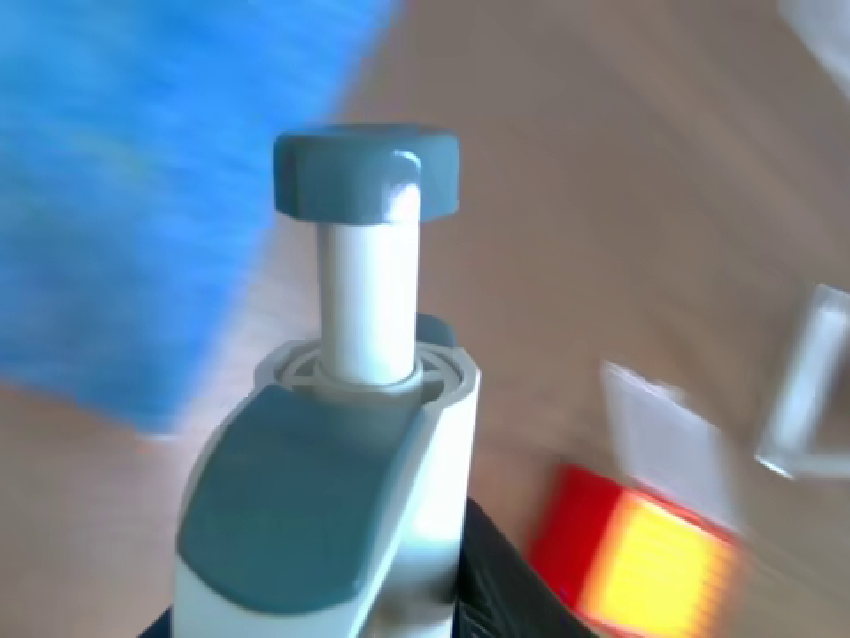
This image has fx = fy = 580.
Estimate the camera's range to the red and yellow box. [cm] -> approximately 35 cm
